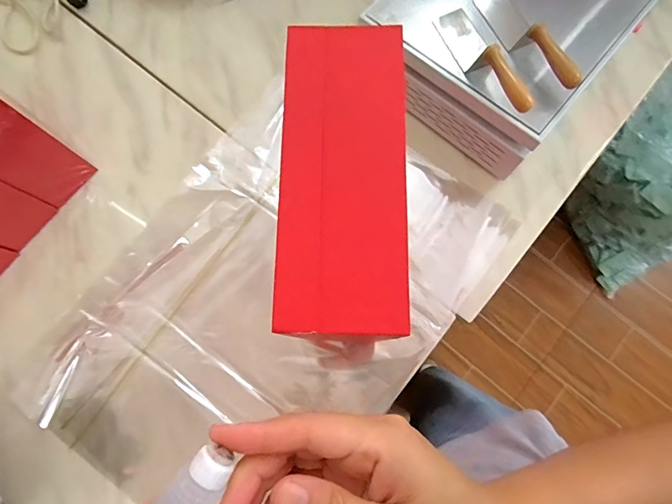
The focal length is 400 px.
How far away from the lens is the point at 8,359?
2.042 ft

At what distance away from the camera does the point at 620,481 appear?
0.24 metres

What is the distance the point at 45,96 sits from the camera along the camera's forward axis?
2.389 ft

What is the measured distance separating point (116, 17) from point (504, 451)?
0.94m

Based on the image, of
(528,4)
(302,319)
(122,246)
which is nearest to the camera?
(302,319)

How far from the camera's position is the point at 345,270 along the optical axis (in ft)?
0.91

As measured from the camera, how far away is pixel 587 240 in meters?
1.31

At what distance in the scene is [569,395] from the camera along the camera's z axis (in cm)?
127.0

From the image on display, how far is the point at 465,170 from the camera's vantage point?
0.66 m

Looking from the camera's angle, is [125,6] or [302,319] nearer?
[302,319]

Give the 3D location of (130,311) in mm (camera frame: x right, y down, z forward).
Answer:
(-321, 94, 626)

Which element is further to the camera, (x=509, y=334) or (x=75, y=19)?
(x=509, y=334)

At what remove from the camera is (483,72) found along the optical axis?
54.0cm

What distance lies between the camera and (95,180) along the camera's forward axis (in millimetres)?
675

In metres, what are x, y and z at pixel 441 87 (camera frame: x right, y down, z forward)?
(0.152, -0.238, 0.583)

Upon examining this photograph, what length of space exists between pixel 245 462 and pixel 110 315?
538 millimetres

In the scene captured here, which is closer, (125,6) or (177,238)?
(177,238)

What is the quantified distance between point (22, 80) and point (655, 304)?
70.94 inches

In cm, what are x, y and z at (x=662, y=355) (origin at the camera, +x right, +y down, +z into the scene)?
(105.9, 33.6, 130.2)

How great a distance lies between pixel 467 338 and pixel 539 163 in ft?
2.51

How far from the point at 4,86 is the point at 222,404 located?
694 millimetres

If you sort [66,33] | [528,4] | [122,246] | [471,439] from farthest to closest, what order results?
[66,33] > [122,246] > [528,4] > [471,439]

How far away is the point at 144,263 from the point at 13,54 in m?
0.49
